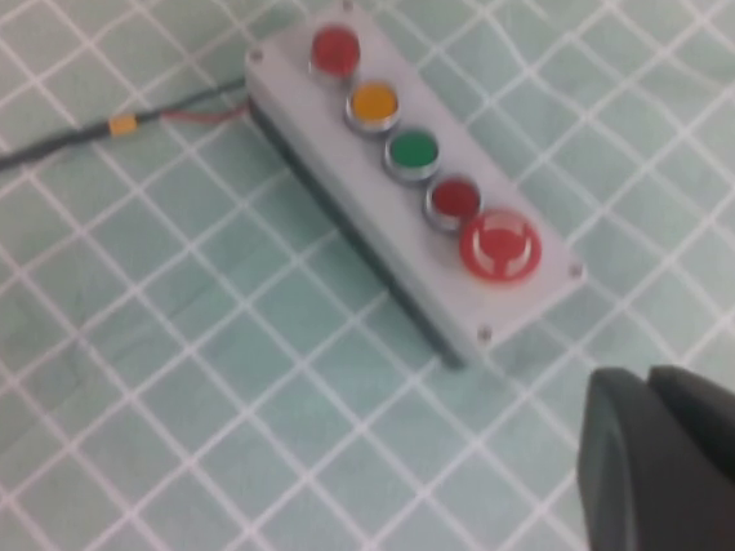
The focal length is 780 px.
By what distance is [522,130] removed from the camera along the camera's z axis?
1.550 feet

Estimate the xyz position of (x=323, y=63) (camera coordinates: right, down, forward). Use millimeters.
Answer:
(-22, -106, 389)

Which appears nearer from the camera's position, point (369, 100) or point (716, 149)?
point (369, 100)

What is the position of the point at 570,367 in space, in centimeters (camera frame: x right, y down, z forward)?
(11.0, 5.0, 42.8)

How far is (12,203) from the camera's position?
0.43m

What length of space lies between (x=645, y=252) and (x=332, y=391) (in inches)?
7.75

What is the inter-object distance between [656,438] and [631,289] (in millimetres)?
382

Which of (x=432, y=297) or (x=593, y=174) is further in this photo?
(x=593, y=174)

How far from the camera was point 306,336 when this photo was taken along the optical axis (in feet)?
1.38

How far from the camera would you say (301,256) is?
435 mm

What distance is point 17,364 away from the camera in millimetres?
403

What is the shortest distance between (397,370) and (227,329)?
0.310 ft

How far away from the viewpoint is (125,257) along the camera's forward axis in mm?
427

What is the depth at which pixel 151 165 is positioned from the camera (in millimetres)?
445

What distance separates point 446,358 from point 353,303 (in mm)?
58

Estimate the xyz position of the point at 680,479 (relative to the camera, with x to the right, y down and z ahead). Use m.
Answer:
(0.026, 0.017, 0.067)

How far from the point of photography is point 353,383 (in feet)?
1.36

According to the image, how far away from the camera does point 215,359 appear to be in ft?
1.36

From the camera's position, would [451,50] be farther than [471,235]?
Yes

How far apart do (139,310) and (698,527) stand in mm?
397

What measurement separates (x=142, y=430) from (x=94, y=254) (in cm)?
10.1
